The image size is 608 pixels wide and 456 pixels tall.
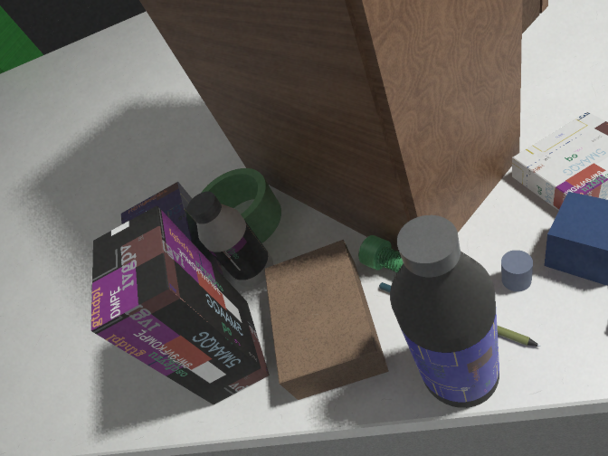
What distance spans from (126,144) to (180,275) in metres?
0.56

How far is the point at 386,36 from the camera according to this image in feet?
0.81

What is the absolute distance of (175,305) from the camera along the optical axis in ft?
0.98

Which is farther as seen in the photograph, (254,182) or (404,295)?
(254,182)

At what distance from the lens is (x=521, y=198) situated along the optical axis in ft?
1.39

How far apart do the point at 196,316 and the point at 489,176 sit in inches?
12.11

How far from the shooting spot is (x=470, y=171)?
392 millimetres

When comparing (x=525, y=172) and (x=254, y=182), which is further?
(x=254, y=182)

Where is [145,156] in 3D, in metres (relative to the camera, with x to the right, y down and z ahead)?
(-0.273, -0.122, 0.738)

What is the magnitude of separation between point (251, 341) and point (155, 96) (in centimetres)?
65.1

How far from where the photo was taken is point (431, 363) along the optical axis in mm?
274

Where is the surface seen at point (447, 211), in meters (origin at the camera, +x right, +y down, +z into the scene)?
(0.131, -0.015, 0.392)

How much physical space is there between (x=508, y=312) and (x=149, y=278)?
0.949 feet

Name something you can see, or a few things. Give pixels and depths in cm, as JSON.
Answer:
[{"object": "bottle", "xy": [446, 313], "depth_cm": 23.0}, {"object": "block", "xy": [588, 236], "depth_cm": 32.8}, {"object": "box", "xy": [584, 160], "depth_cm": 39.2}]

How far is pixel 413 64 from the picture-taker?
0.902 feet

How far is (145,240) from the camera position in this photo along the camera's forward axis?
0.33 metres

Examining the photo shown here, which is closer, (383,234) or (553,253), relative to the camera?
(553,253)

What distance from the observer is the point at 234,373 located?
0.38 meters
